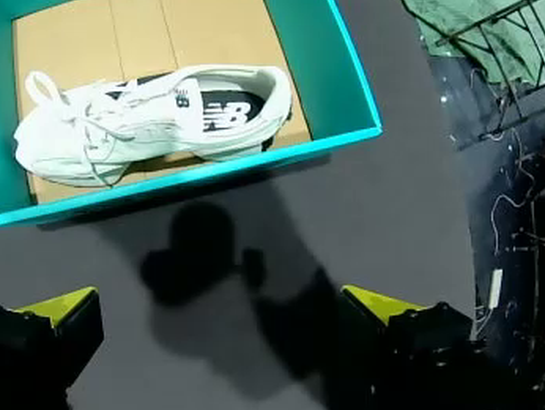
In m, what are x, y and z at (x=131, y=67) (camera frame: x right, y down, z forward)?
(-0.166, -0.165, 0.350)

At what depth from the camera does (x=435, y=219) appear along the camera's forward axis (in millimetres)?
492

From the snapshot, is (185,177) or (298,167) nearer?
(185,177)

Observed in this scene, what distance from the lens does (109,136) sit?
0.26 meters

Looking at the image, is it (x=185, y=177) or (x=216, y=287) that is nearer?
(x=185, y=177)

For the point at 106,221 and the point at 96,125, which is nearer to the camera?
the point at 96,125

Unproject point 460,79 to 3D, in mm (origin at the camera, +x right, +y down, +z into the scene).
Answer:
(1098, -664, 1586)

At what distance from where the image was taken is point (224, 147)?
1.028ft

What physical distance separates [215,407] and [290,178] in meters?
0.32

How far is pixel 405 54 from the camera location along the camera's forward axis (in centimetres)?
48.7

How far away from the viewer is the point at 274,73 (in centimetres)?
26.9

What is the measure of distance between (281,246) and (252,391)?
20.0 cm

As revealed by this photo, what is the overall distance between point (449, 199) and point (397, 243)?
13.5 cm

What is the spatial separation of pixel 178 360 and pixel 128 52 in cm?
38.3

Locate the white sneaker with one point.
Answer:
[155,120]

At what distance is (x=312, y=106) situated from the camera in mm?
390

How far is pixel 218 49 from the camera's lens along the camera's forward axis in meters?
0.38

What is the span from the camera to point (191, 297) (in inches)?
14.71
